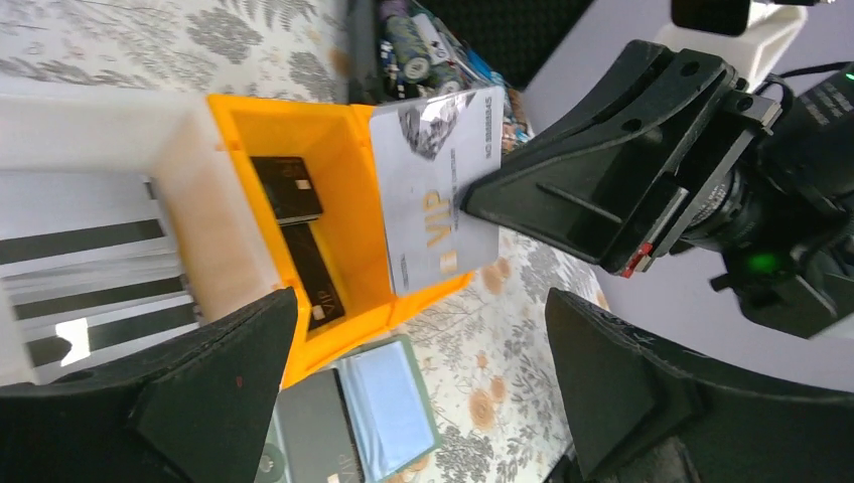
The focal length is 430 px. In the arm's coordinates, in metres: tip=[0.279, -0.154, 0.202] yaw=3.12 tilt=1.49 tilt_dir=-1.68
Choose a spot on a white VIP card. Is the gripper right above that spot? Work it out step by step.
White VIP card: pixel (434, 135)
Spot straight below the gripper: (208, 395)
Gap right in the image ≈ -0.014 m, ignoring height (the point only appears right of the landing spot because of the viewpoint)
Gap up in the image ≈ 0.056 m
Image right, in the arm's axes = (cos(yaw), sin(yaw)) = (cos(3.12), sin(3.12)) = (-1.000, 0.022)
Image up, in the arm's axes = (-sin(yaw), cos(yaw)) = (-0.022, -1.000)
Move = gap right × image right + gap up × image up = -0.014 × (-1.000, 0.022) + 0.056 × (-0.022, -1.000) = (0.013, -0.056) m
Goal = tip + move = (0.279, -0.154) + (0.013, -0.056) = (0.292, -0.210) m
Length of the move = √(0.013² + (-0.056)²) = 0.057 m
Lined up (within 0.02 m)? 0.057 ≥ 0.02, so no
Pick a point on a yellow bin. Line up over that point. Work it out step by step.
Yellow bin: pixel (268, 126)
Spot straight below the gripper: (208, 395)
Gap right in the image ≈ -0.028 m, ignoring height (the point only appears right of the landing spot because of the viewpoint)
Gap up in the image ≈ 0.168 m
Image right, in the arm's axes = (cos(yaw), sin(yaw)) = (cos(3.12), sin(3.12)) = (-1.000, 0.022)
Image up, in the arm's axes = (-sin(yaw), cos(yaw)) = (-0.022, -1.000)
Move = gap right × image right + gap up × image up = -0.028 × (-1.000, 0.022) + 0.168 × (-0.022, -1.000) = (0.024, -0.169) m
Goal = tip + move = (0.279, -0.154) + (0.024, -0.169) = (0.303, -0.323) m
Length of the move = √(0.024² + (-0.169)²) = 0.171 m
Already lined up (within 0.02 m)? 0.171 ≥ 0.02, so no
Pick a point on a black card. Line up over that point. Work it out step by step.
Black card: pixel (283, 173)
Spot straight below the gripper: (208, 395)
Gap right in the image ≈ 0.007 m
Gap up in the image ≈ 0.174 m
Image right, in the arm's axes = (cos(yaw), sin(yaw)) = (cos(3.12), sin(3.12)) = (-1.000, 0.022)
Image up, in the arm's axes = (-sin(yaw), cos(yaw)) = (-0.022, -1.000)
Move = gap right × image right + gap up × image up = 0.007 × (-1.000, 0.022) + 0.174 × (-0.022, -1.000) = (-0.011, -0.174) m
Goal = tip + move = (0.279, -0.154) + (-0.011, -0.174) = (0.268, -0.328) m
Length of the move = √((-0.011)² + (-0.174)²) = 0.174 m
Already lined up (within 0.02 m)? 0.174 ≥ 0.02, so no
